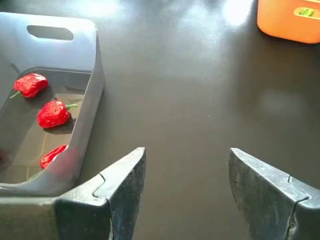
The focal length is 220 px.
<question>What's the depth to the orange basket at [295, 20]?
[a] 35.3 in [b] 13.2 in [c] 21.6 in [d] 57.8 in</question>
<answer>b</answer>
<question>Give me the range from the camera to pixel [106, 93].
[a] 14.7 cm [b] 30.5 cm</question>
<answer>b</answer>
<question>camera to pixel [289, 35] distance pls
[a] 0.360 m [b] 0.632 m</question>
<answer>a</answer>
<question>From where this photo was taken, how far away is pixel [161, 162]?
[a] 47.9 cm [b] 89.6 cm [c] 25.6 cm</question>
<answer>c</answer>
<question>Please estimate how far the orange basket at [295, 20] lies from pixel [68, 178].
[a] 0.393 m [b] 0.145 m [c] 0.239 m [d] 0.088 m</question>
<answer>a</answer>
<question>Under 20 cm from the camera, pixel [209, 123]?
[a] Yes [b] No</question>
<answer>b</answer>
